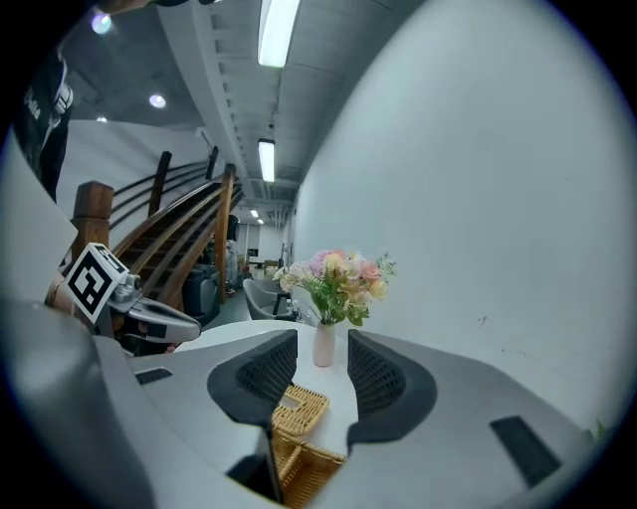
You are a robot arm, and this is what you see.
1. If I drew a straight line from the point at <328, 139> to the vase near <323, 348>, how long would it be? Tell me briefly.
1.58 m
